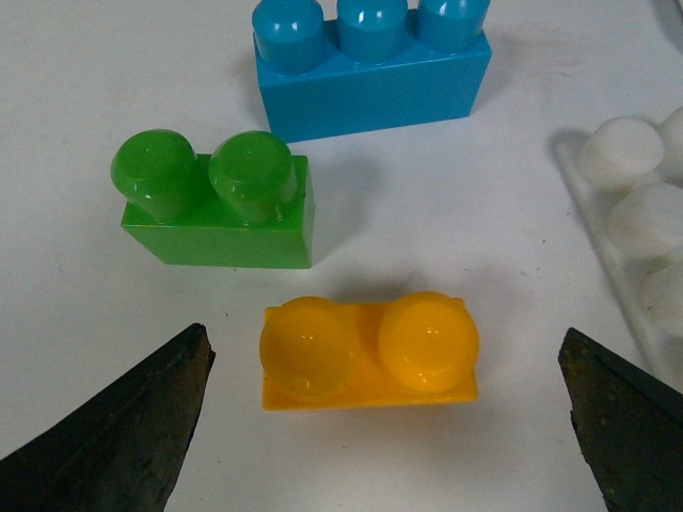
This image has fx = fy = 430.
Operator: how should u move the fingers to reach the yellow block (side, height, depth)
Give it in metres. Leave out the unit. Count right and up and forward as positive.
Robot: -0.002, -0.017, +0.014
